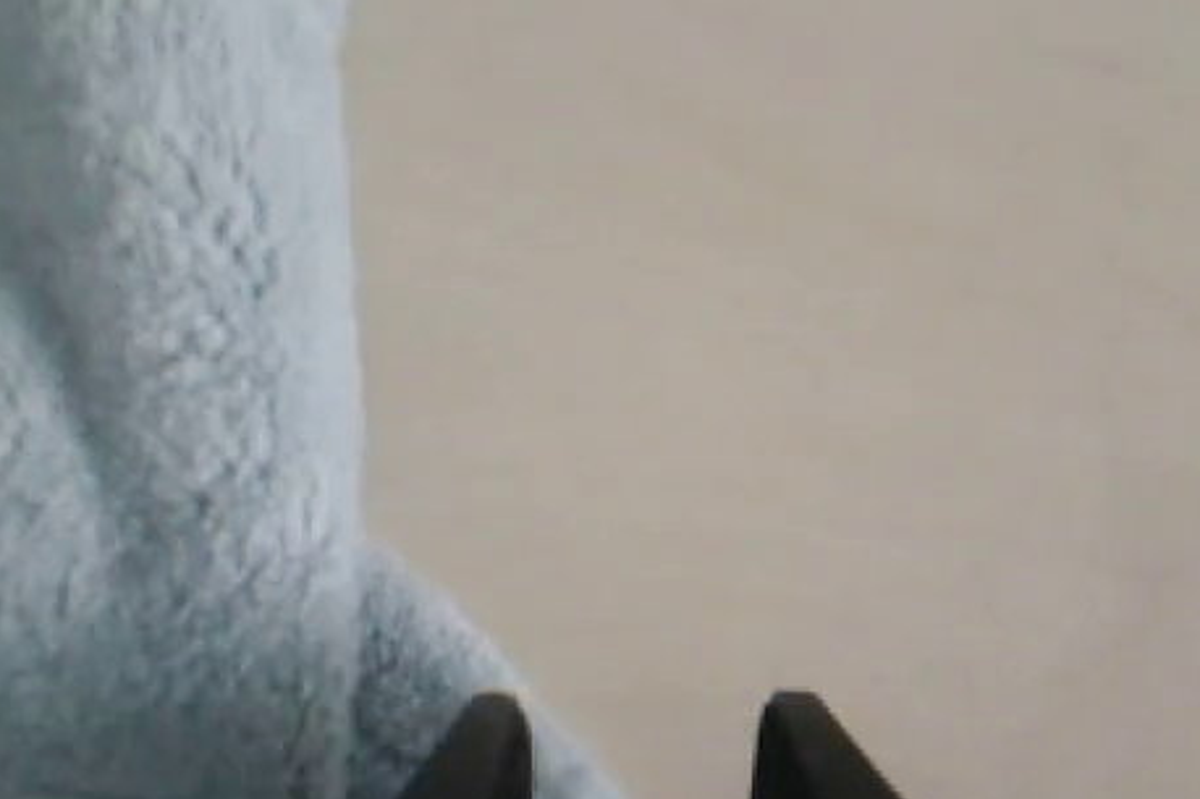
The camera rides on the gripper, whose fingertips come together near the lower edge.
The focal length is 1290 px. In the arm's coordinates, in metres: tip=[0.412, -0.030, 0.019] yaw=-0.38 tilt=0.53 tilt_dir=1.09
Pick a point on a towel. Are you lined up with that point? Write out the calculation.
Towel: at (132, 674)
Where the gripper would land: (631, 766)
Error right in the image ≈ -0.050 m
Error up in the image ≈ 0.010 m
Image right, in the arm's axes = (cos(yaw), sin(yaw)) = (cos(-0.38), sin(-0.38)) = (0.929, -0.371)
Image up, in the arm's axes = (-sin(yaw), cos(yaw)) = (0.371, 0.929)
Move = error right × image right + error up × image up = -0.050 × (0.929, -0.371) + 0.010 × (0.371, 0.929) = (-0.043, 0.028) m
Goal = tip + move = (0.412, -0.030) + (-0.043, 0.028) = (0.369, -0.002) m
Distance to move = √((-0.043)² + 0.028²) = 0.051 m
Lined up (within 0.02 m)? 0.051 ≥ 0.02, so no
